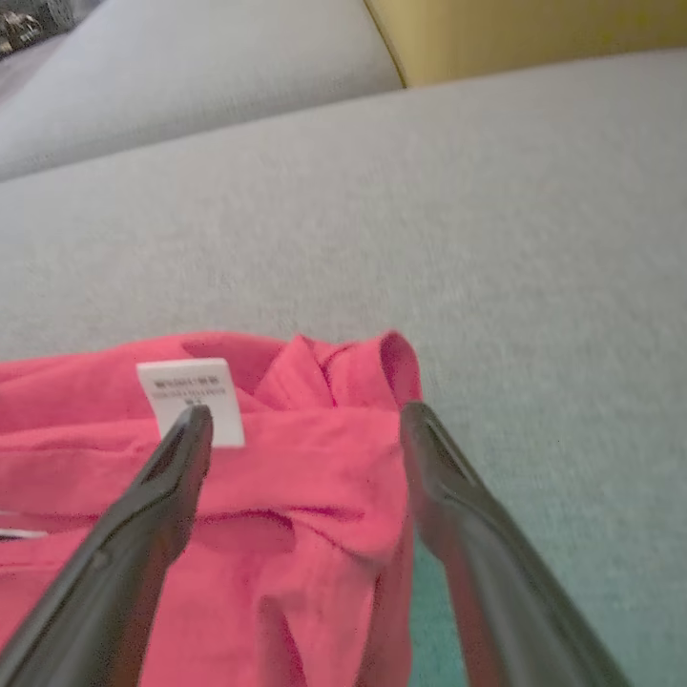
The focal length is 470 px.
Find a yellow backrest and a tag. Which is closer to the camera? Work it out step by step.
Yellow backrest: pixel (457, 39), depth ≈ 44.3 cm
Tag: pixel (181, 383), depth ≈ 13.4 cm
Depths: 13.4 < 44.3
Closer to the camera: tag
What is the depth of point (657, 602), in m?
0.130
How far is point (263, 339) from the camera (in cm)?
18.7
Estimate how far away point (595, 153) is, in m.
0.250
